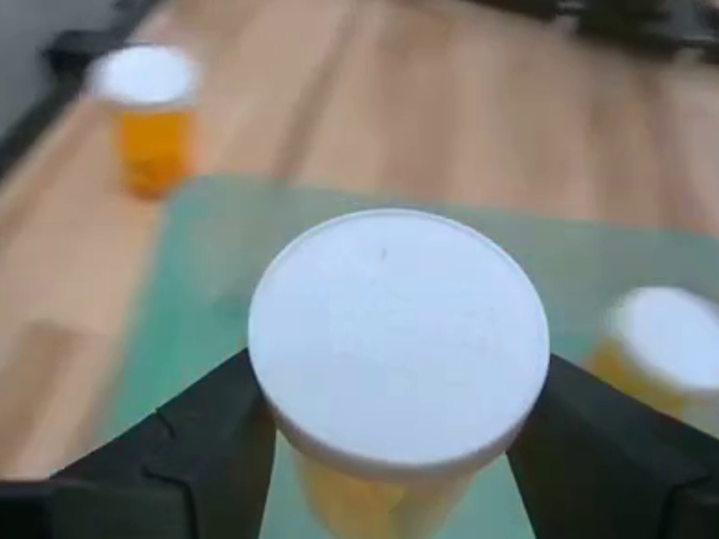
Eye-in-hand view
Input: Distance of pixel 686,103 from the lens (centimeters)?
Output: approx. 47.8 centimeters
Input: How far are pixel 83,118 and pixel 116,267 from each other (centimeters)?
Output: approx. 11.8 centimeters
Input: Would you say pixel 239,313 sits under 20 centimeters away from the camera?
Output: no
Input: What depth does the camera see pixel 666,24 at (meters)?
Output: approx. 0.503 meters
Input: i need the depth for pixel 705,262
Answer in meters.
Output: approx. 0.362 meters
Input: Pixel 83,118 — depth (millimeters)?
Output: approx. 344 millimeters
